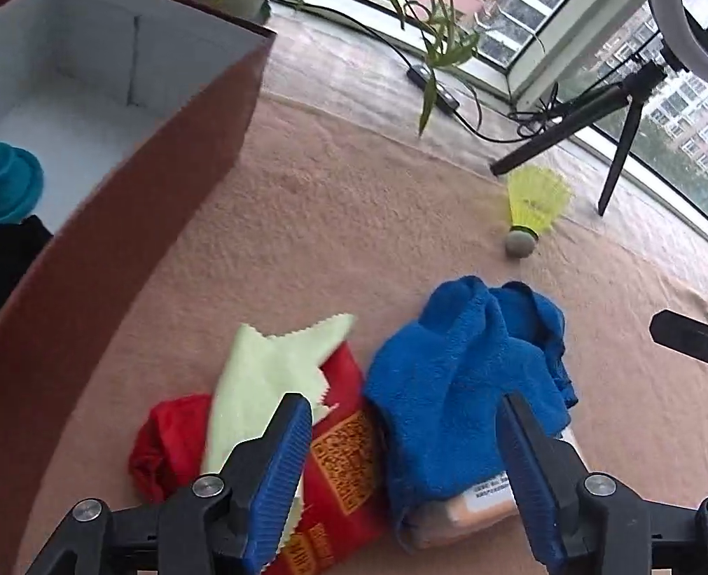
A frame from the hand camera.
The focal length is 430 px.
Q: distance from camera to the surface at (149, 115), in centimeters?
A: 27.4 cm
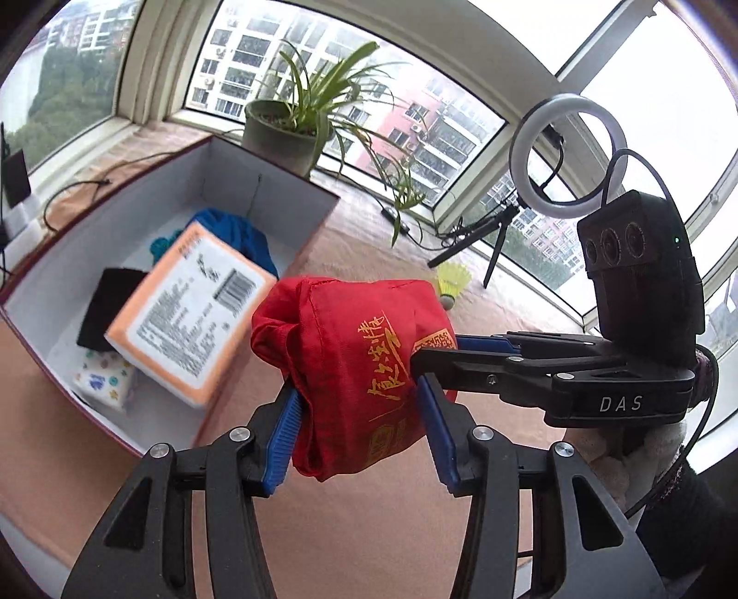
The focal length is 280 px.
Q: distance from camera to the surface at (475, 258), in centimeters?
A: 67.9 cm
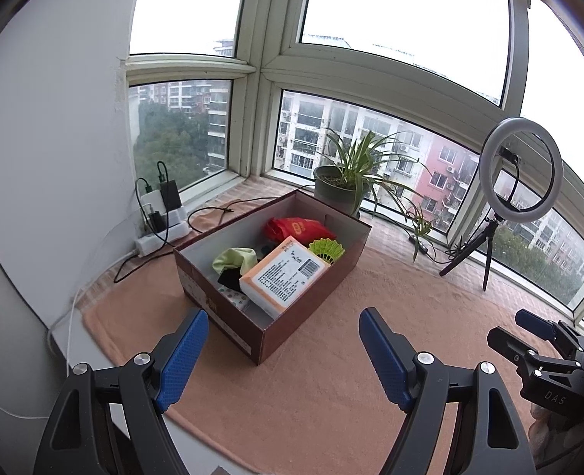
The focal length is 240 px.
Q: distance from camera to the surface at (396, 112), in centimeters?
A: 52.7 cm
